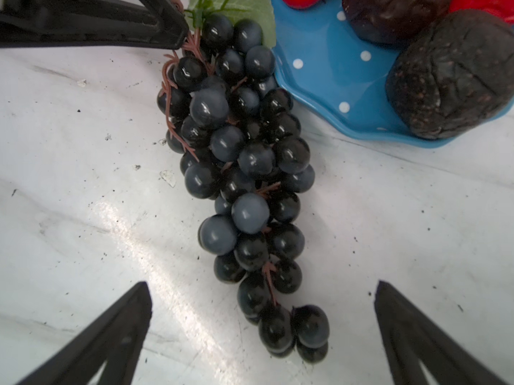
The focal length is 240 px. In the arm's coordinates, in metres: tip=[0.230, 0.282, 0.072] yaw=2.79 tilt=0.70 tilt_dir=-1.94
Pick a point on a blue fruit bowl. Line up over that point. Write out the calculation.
Blue fruit bowl: at (333, 69)
Where the gripper would land: (262, 283)
Offset right in the image ≈ 0.049 m
Offset up in the image ≈ 0.128 m
Image right, in the arm's axes = (cos(yaw), sin(yaw)) = (cos(2.79), sin(2.79)) = (-0.939, 0.344)
Image up, in the arm's axes = (-sin(yaw), cos(yaw)) = (-0.344, -0.939)
Move = offset right × image right + offset up × image up = 0.049 × (-0.939, 0.344) + 0.128 × (-0.344, -0.939) = (-0.090, -0.103) m
Target = tip + move = (0.230, 0.282) + (-0.090, -0.103) = (0.140, 0.179) m
Distance to move = √((-0.090)² + (-0.103)²) = 0.137 m
Lined up before moving (within 0.02 m)? 0.137 ≥ 0.02, so no
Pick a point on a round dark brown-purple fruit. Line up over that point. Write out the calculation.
Round dark brown-purple fruit: at (457, 75)
Where the gripper would land: (262, 283)
Offset right in the image ≈ 0.090 m
Offset up in the image ≈ 0.092 m
Image right, in the arm's axes = (cos(yaw), sin(yaw)) = (cos(2.79), sin(2.79)) = (-0.939, 0.344)
Image up, in the arm's axes = (-sin(yaw), cos(yaw)) = (-0.344, -0.939)
Move = offset right × image right + offset up × image up = 0.090 × (-0.939, 0.344) + 0.092 × (-0.344, -0.939) = (-0.116, -0.055) m
Target = tip + move = (0.230, 0.282) + (-0.116, -0.055) = (0.114, 0.227) m
Distance to move = √((-0.116)² + (-0.055)²) = 0.128 m
Lined up before moving (within 0.02 m)? 0.128 ≥ 0.02, so no
